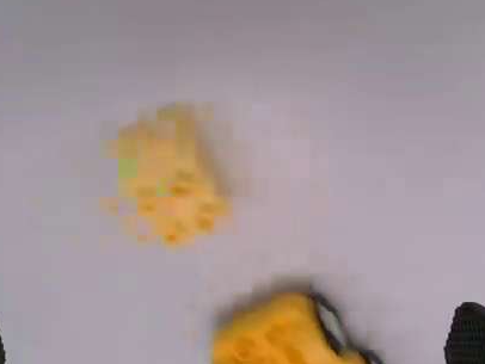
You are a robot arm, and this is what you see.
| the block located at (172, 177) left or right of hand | left |
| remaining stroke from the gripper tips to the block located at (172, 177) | 9.0cm |
